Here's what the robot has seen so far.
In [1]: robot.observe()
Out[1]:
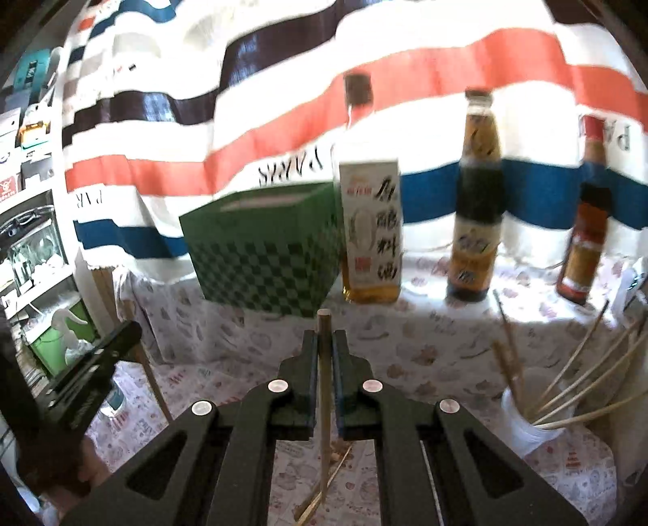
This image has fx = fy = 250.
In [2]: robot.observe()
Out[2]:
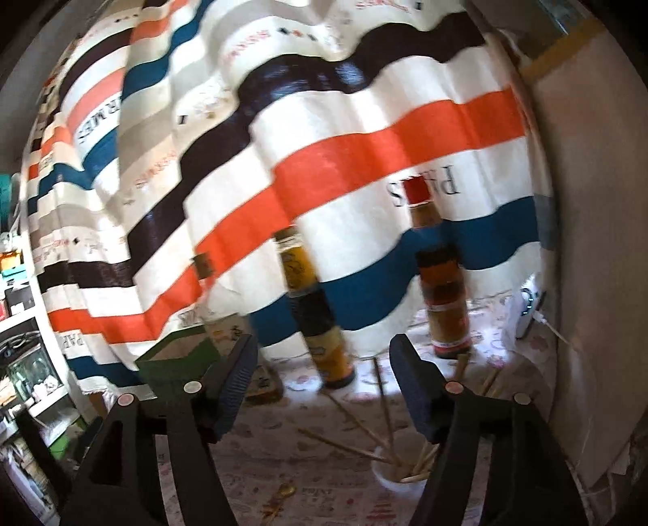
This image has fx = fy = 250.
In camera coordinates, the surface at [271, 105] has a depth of 224mm.
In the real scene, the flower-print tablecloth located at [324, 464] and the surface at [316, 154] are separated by 476mm, point to point.
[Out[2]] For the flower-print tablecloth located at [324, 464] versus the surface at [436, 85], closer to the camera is the surface at [436, 85].
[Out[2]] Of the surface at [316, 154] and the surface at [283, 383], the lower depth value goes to the surface at [316, 154].
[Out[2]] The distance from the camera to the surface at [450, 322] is 299mm.
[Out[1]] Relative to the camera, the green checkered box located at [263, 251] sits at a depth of 255mm.
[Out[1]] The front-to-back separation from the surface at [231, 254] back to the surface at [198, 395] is 71mm.
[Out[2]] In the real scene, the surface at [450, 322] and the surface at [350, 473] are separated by 297mm, point to point.
